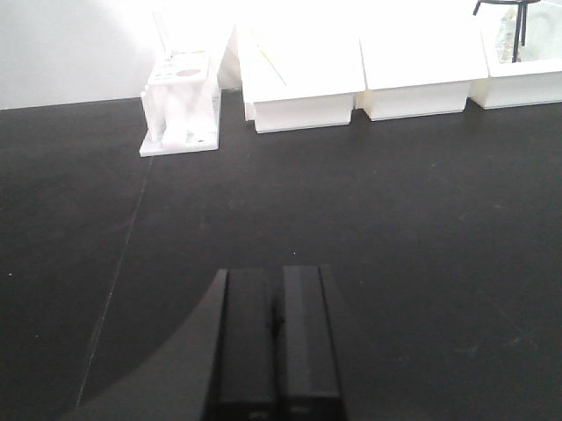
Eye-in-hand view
What's the depth of the spot at (x=318, y=103) in this frame, in cm? 57.0 centimeters
Need depth of the spot at (x=287, y=175) from the camera. Use cm. 49.0 centimeters
Of the two, the spot at (x=280, y=179) and the spot at (x=104, y=30), which one is farther back? the spot at (x=104, y=30)
